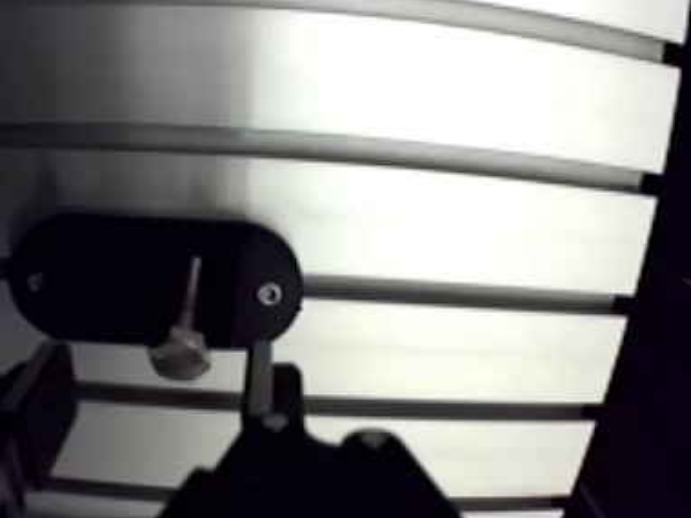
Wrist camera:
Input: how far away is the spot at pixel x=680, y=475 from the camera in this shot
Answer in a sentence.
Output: The spot at pixel x=680, y=475 appears at a camera distance of 158.8 cm.
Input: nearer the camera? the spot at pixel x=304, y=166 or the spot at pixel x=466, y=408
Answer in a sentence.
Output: In the comparison between the spot at pixel x=304, y=166 and the spot at pixel x=466, y=408, the closer to the camera is the spot at pixel x=304, y=166.
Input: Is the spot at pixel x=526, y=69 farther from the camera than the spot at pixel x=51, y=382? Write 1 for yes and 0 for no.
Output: 1
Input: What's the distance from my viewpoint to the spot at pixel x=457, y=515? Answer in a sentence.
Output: By my estimate, the spot at pixel x=457, y=515 is 10.6 cm from the camera.
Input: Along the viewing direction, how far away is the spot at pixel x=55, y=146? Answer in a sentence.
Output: Relative to the camera, the spot at pixel x=55, y=146 sits at a depth of 22.1 cm.
